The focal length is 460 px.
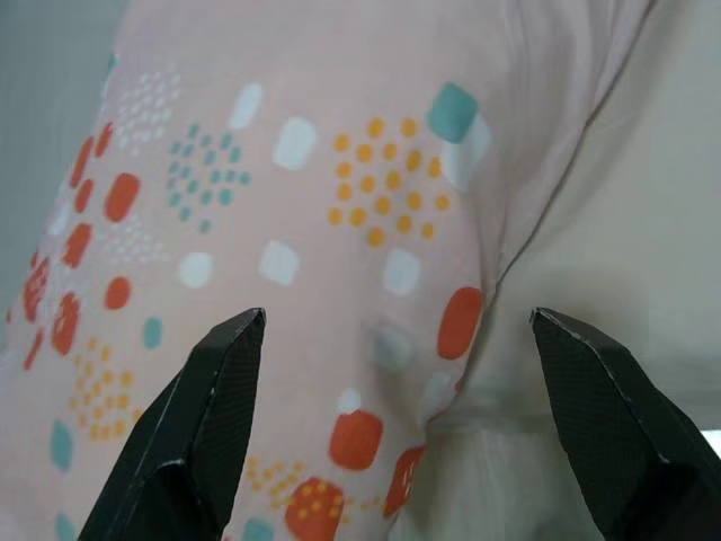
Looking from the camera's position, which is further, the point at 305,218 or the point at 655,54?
the point at 655,54

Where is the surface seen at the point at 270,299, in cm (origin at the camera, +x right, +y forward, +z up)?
(-3.8, 19.5, -1.4)

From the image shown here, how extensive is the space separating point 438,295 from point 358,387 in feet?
0.182

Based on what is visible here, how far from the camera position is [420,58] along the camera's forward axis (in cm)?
19.3

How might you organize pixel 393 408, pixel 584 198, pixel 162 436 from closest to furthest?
pixel 162 436 < pixel 393 408 < pixel 584 198

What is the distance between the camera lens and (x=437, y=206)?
0.201m

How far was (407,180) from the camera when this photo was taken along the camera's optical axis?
0.196 metres

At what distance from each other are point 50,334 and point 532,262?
28.3cm

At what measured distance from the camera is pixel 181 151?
216 mm

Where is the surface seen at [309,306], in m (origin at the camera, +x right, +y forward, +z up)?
(-0.022, 0.195, -0.017)

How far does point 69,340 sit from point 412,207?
173 mm

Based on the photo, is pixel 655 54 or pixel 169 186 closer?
pixel 169 186

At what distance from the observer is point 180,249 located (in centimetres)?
20.2

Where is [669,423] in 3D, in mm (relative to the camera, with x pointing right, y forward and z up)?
(49, 72, -25)

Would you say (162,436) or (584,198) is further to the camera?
(584,198)

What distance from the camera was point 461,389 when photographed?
0.312 metres

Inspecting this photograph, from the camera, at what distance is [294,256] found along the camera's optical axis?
0.195m

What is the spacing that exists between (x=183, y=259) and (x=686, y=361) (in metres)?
0.281

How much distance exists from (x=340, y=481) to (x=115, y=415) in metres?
0.103

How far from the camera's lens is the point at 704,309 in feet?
0.866

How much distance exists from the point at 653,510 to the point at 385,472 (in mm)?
158

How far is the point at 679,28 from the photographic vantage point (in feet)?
1.004

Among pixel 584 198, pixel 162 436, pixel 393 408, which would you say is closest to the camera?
pixel 162 436
